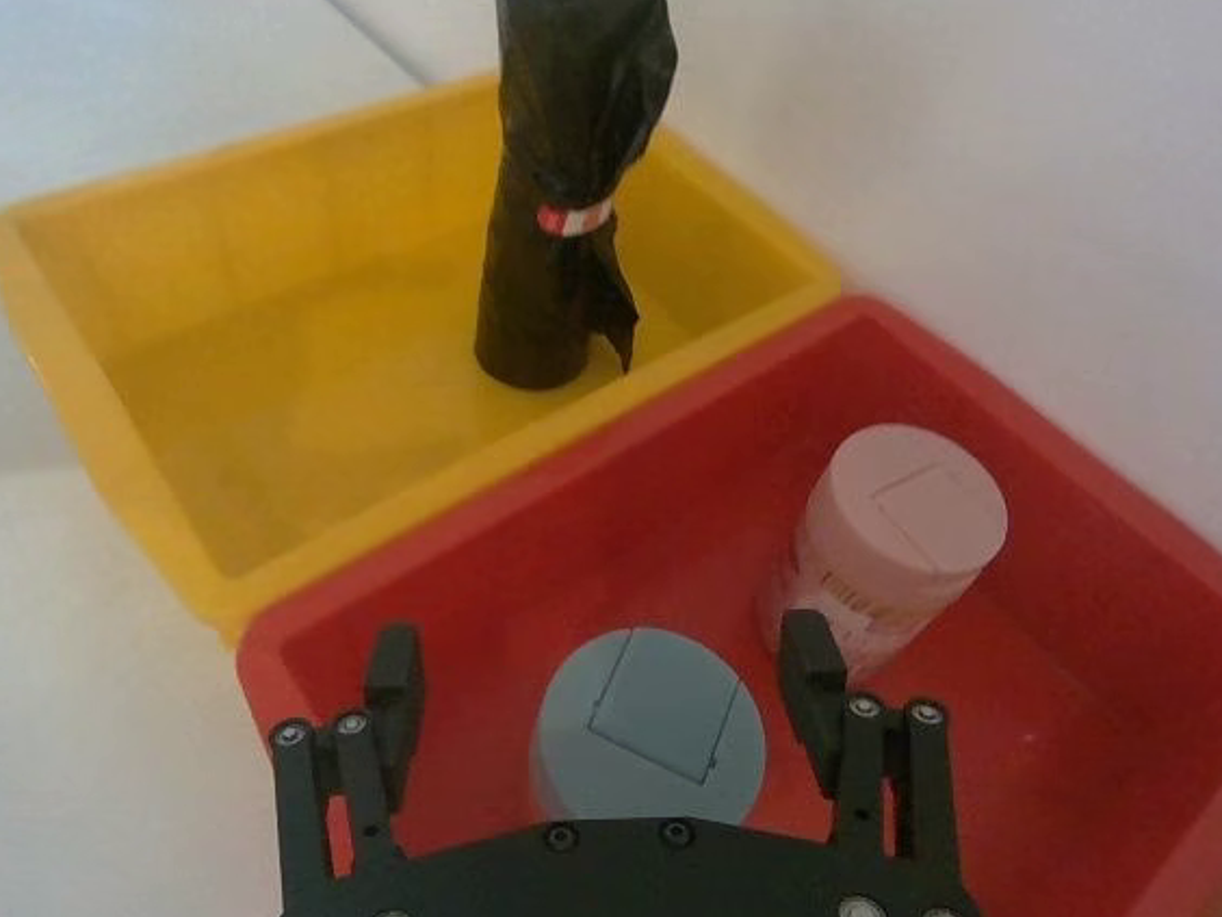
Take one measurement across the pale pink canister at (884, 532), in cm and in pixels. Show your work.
Physical span ≈ 4.9 cm
Edge pixels: (826, 467), (949, 605)
Span in pixels = √((949 − 826)² + (605 − 467)²) = 185 px
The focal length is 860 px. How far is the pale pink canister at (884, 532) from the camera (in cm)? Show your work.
Distance = focal length × physical span / span in pixels = 860 × 4.9 / 185 = 22.8 cm
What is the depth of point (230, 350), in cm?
33.2
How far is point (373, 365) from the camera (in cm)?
33.5
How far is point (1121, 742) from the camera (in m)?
0.267
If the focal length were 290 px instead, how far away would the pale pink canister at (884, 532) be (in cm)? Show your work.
Distance = focal length × physical span / span in pixels = 290 × 4.9 / 185 = 7.7 cm
